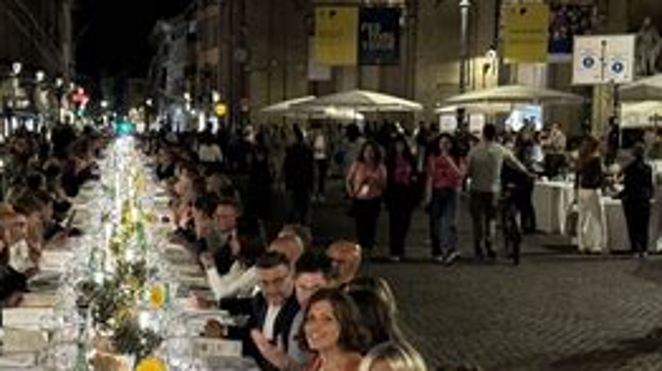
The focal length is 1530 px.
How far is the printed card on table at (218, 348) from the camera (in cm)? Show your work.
Endpoints: (197, 348), (241, 348)
Actual size: about 25.7 cm
Apparent size = 241 - 197 = 44 px
Depth = focal length * actual size / apparent size = 1530 * 25.7 / 44 = 893.7 cm
